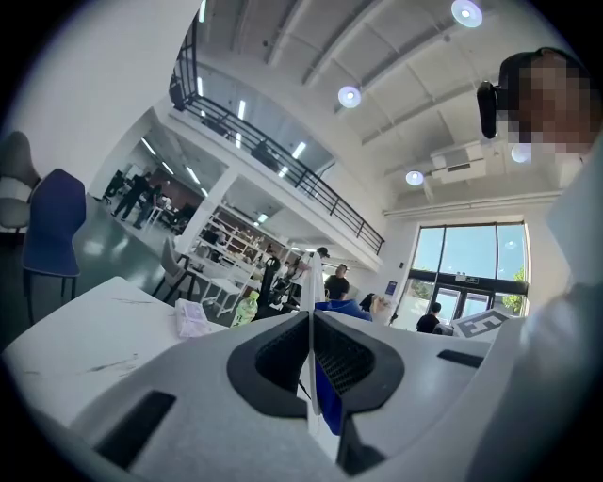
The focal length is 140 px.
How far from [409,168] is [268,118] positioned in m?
5.51

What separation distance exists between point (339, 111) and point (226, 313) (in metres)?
6.14

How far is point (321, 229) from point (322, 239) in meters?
0.78

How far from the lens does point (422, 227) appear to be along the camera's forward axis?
14.373ft

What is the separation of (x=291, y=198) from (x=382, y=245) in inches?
157.48

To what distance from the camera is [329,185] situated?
426.8 cm

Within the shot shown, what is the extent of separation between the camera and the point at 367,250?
439.9 centimetres

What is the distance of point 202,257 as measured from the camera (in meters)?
2.83

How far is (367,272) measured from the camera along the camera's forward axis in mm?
5061

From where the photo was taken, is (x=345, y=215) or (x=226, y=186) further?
(x=345, y=215)

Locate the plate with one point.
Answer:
(308, 283)

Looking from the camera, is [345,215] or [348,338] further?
[345,215]

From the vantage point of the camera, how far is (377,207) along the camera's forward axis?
5.22 meters

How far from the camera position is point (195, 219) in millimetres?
2397

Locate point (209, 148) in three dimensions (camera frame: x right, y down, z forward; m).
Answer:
(-2.087, -2.005, 2.418)

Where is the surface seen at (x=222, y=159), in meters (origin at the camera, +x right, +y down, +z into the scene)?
(-1.798, -1.755, 2.579)

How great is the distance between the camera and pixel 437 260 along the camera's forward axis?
343.6cm

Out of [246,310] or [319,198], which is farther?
[319,198]
